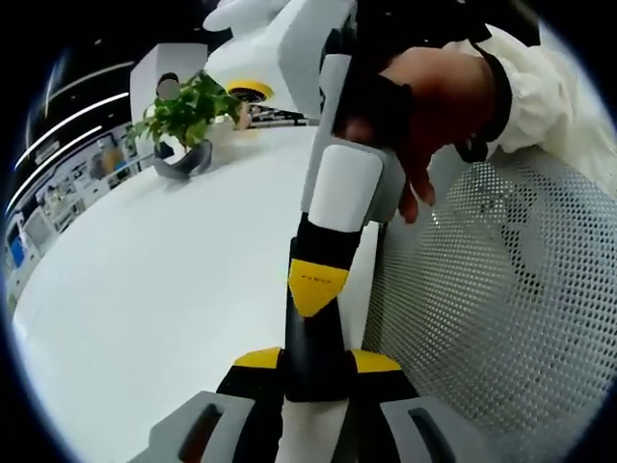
1. how far is it the slim black remote control located at column 310, row 333 to the broad white table located at column 164, row 280
~17.8 centimetres
2. Say the depth of the slim black remote control located at column 310, row 333.
~11.1 centimetres
3. Which is closer to where the photo was taken from, the potted green plant located at column 188, row 114 or the spot at pixel column 260, row 291?
the spot at pixel column 260, row 291
